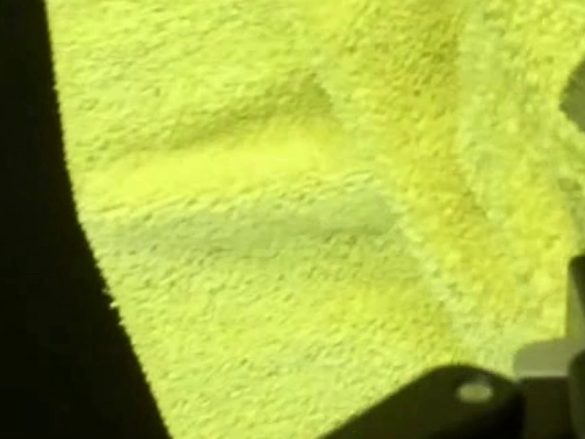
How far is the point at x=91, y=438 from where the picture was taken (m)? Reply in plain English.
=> Maybe 0.325 m.
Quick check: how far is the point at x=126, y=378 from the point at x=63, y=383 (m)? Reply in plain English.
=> approx 0.022 m
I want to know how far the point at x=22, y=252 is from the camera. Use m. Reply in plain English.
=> Depth: 0.318 m.
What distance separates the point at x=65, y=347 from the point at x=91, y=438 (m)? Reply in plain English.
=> Close to 0.030 m.
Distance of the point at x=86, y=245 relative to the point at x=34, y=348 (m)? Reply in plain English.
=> Roughly 0.039 m in a straight line.
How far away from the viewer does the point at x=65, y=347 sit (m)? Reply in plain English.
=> Its depth is about 0.321 m.
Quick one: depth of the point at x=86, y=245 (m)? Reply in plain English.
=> Around 0.310 m.
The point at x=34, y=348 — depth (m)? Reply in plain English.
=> 0.325 m or so.
